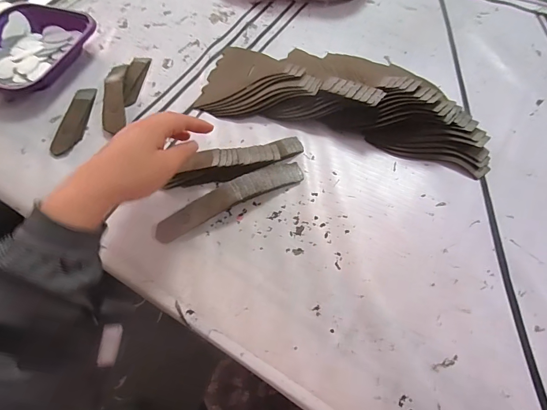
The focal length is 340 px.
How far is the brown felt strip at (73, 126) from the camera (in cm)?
49.4
